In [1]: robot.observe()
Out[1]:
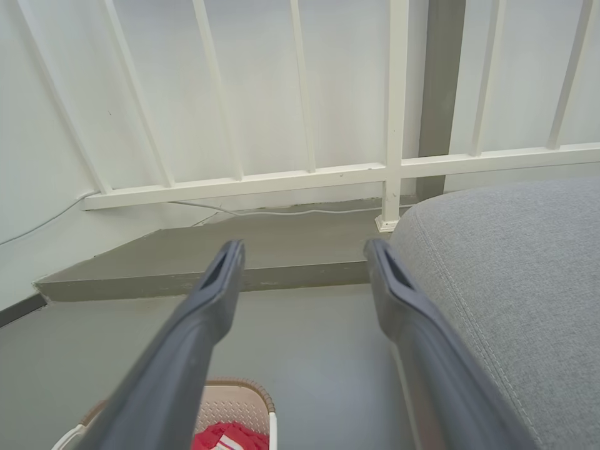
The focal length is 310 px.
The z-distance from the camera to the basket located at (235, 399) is 460 millimeters.
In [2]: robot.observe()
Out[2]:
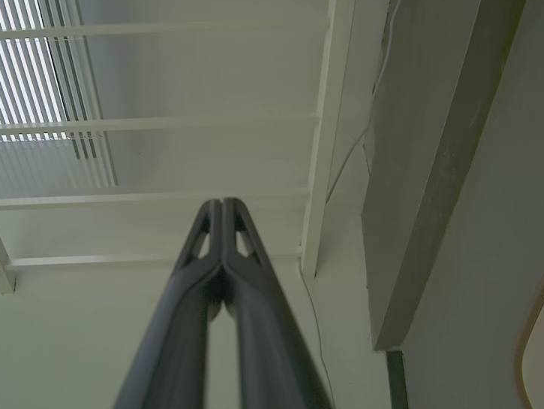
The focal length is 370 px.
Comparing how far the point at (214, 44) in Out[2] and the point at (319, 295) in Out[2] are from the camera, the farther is the point at (319, 295) in Out[2].
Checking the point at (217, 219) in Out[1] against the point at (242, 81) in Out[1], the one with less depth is the point at (242, 81) in Out[1].
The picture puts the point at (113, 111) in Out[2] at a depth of 940 millimeters.
